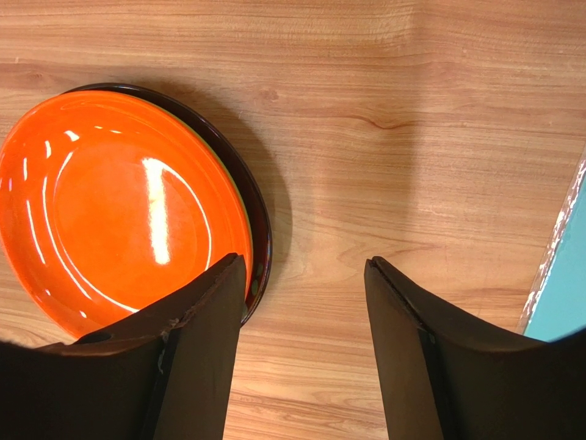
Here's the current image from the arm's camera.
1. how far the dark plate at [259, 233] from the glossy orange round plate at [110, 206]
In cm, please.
9.1
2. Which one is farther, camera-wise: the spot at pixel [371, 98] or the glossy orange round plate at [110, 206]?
glossy orange round plate at [110, 206]
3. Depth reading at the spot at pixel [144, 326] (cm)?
8.4
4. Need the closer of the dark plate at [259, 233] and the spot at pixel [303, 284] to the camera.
dark plate at [259, 233]
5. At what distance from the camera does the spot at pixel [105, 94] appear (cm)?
18.3
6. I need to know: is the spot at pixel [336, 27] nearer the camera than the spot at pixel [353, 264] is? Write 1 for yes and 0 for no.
1
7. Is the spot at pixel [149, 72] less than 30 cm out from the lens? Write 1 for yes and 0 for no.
1
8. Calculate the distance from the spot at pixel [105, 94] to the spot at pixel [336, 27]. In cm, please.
11.2
